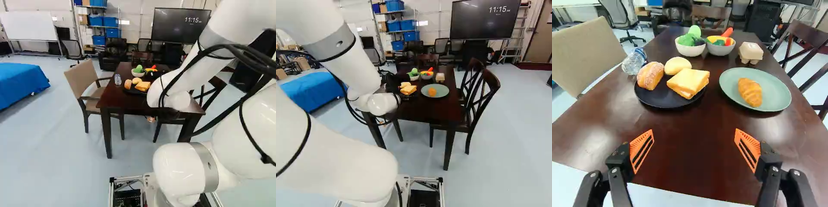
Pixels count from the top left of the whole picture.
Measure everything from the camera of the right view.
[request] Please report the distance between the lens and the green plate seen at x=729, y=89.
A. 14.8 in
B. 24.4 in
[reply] A. 14.8 in
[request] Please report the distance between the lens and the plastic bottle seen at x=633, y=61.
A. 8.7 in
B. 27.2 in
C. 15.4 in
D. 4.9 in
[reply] C. 15.4 in
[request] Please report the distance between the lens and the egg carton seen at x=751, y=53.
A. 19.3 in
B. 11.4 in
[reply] A. 19.3 in
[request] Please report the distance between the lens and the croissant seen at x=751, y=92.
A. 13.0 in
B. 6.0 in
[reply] A. 13.0 in
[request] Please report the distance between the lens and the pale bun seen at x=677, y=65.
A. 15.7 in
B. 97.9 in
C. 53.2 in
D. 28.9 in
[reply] A. 15.7 in
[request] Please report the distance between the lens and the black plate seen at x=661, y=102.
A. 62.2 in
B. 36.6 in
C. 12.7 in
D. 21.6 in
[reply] C. 12.7 in
